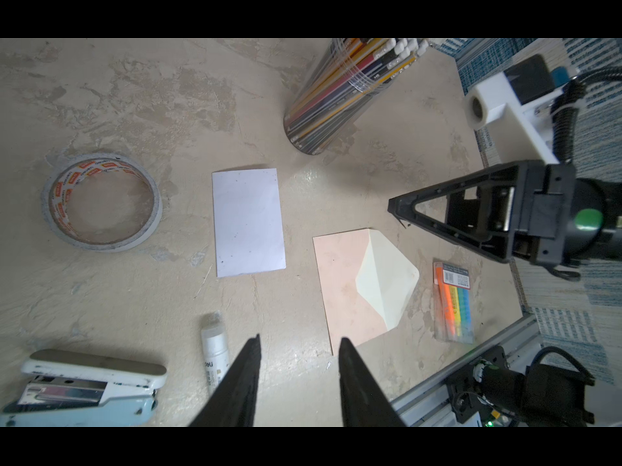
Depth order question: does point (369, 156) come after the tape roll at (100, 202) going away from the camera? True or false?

true

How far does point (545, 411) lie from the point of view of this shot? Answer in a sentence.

The camera's distance to point (545, 411) comes out to 316 mm.

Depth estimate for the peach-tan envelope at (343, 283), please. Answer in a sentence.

The depth of the peach-tan envelope at (343, 283) is 337 mm.

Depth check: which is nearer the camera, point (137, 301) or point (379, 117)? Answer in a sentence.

Comparing point (137, 301) and point (379, 117), the smaller distance from the camera belongs to point (137, 301).

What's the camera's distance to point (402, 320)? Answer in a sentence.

The camera is separated from point (402, 320) by 377 mm.

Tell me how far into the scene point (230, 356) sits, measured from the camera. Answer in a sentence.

The camera's distance to point (230, 356) comes out to 253 mm.

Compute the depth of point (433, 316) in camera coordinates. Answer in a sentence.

From where the picture was taken, point (433, 316) is about 411 mm away.

